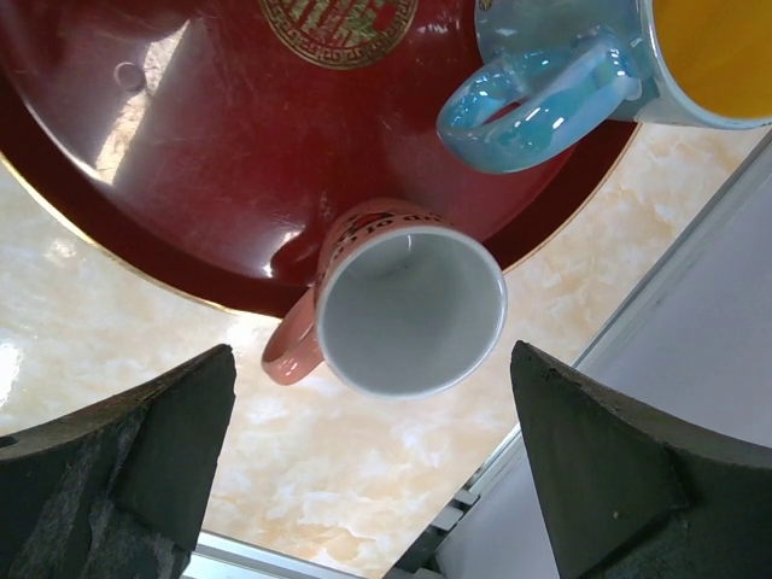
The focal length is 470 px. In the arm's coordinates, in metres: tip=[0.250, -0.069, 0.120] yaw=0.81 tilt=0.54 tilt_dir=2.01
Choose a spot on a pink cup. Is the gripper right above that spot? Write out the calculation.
Pink cup: pixel (403, 310)
Going straight down, the gripper lands at: (353, 307)
Error right in the image ≈ 0.026 m
Error up in the image ≈ -0.011 m
Image right, in the arm's axes = (cos(yaw), sin(yaw)) = (cos(0.81), sin(0.81)) = (0.689, 0.724)
Image up, in the arm's axes = (-sin(yaw), cos(yaw)) = (-0.724, 0.689)
Move = error right · image right + error up · image up = 0.026 · (0.689, 0.724) + (-0.011) · (-0.724, 0.689) = (0.026, 0.011) m
New position = tip + move = (0.250, -0.069) + (0.026, 0.011) = (0.276, -0.058) m
Distance to move = √(0.026² + 0.011²) = 0.028 m
Lined up (within 0.02 m)? 0.028 ≥ 0.02, so no
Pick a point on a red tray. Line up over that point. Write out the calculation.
Red tray: pixel (208, 157)
Going straight down, the gripper lands at: (353, 307)
Error right in the image ≈ -0.056 m
Error up in the image ≈ 0.052 m
Image right, in the arm's axes = (cos(yaw), sin(yaw)) = (cos(0.81), sin(0.81)) = (0.689, 0.724)
Image up, in the arm's axes = (-sin(yaw), cos(yaw)) = (-0.724, 0.689)
Move = error right · image right + error up · image up = -0.056 · (0.689, 0.724) + 0.052 · (-0.724, 0.689) = (-0.076, -0.005) m
New position = tip + move = (0.250, -0.069) + (-0.076, -0.005) = (0.174, -0.074) m
Distance to move = √((-0.076)² + (-0.005)²) = 0.076 m
Lined up already (within 0.02 m)? 0.076 ≥ 0.02, so no
